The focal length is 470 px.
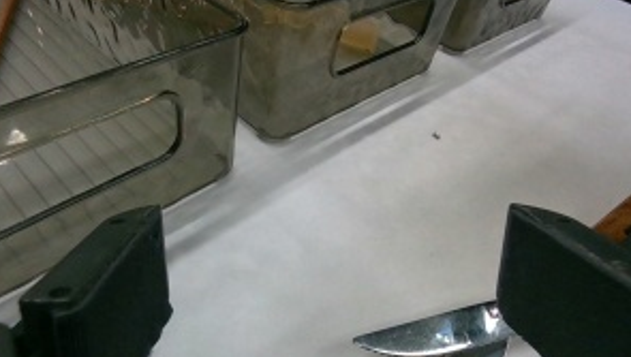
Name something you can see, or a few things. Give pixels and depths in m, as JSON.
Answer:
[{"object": "knife", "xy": [431, 328], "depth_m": 0.176}]

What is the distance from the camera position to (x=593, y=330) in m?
0.076

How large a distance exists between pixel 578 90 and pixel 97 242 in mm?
362

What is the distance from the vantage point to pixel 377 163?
25.1cm

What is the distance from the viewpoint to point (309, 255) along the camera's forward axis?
19.9 cm

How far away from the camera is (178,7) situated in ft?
0.666

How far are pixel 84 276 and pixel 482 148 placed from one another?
25.0 cm

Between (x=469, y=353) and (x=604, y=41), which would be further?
(x=604, y=41)

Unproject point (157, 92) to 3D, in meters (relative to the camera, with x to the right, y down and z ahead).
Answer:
(-0.054, -0.029, 0.159)

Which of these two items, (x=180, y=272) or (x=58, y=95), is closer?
(x=58, y=95)

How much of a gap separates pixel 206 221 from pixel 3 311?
82 millimetres

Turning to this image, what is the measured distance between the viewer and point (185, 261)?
18.6 cm

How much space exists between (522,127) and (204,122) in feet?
0.688

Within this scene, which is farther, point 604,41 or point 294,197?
point 604,41

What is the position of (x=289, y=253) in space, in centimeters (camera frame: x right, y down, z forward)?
(-1.1, 3.2, 19.8)

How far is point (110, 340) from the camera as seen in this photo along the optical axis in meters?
0.070

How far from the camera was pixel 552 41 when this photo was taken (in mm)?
400

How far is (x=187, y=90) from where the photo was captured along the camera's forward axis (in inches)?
6.69
